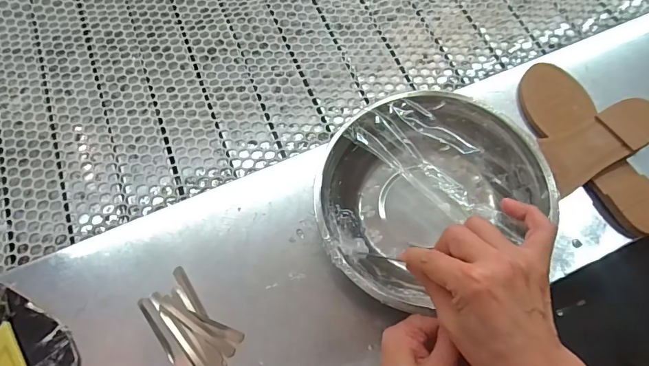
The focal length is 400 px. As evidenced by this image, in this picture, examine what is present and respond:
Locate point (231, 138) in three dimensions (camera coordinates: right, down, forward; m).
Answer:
(-0.119, -0.057, 0.512)

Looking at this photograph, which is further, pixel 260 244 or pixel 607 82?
pixel 607 82

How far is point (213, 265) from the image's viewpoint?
1.371ft

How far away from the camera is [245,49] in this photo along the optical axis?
565 millimetres

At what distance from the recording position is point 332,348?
386 millimetres

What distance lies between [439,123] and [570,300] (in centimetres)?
103.2

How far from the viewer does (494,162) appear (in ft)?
1.298

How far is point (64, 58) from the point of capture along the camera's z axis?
56.1 cm

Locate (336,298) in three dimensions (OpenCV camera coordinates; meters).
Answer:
(0.012, 0.117, 0.406)

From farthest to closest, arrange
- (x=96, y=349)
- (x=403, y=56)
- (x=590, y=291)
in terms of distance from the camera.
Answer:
(x=590, y=291)
(x=403, y=56)
(x=96, y=349)

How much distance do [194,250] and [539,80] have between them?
0.459 m

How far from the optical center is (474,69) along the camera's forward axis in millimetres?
550

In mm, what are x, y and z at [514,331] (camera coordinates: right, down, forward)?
(122, 95, 256)

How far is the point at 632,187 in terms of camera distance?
43.6cm

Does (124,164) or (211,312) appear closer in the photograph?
(211,312)

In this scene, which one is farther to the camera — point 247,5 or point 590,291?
point 590,291

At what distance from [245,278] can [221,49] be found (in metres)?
0.331

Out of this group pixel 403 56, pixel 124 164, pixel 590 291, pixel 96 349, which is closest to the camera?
pixel 96 349

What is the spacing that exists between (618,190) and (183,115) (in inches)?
20.44

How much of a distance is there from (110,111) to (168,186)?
0.139 meters

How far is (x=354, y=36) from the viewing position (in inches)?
22.50

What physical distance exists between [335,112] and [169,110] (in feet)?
0.720

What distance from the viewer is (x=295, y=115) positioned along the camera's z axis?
0.524 meters
